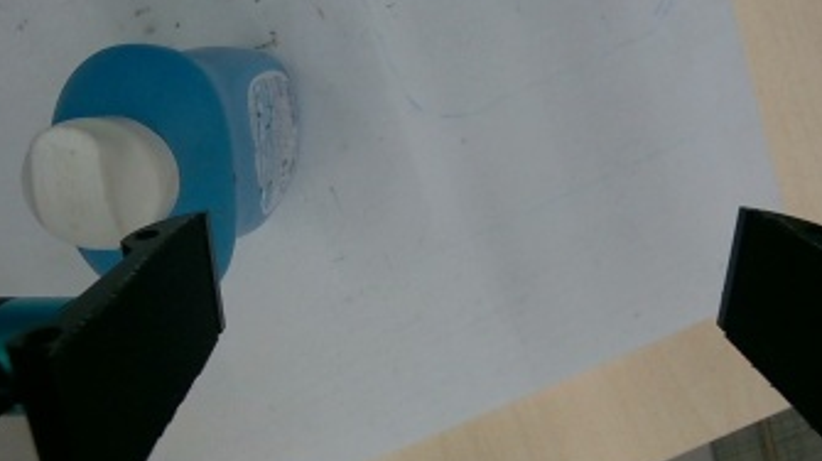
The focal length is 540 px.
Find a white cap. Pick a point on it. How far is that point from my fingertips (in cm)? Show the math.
Where the fingertips would meet: at (453, 226), depth ≈ 11.2 cm
White cap: at (99, 172), depth ≈ 12.0 cm
Forward = object depth - fingertip depth = 12.0 - 11.2 = 0.8 cm
Right of the fingertips ≈ -7.9 cm
Down from the fingertips ≈ -1.2 cm
Straight-line distance = √(forward² + right² + down²) = √(0.8² + (-7.9)² + (-1.2)²) = 8.0 cm
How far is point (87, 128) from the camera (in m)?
0.121
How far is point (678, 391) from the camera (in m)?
0.389
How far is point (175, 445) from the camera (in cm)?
35.6
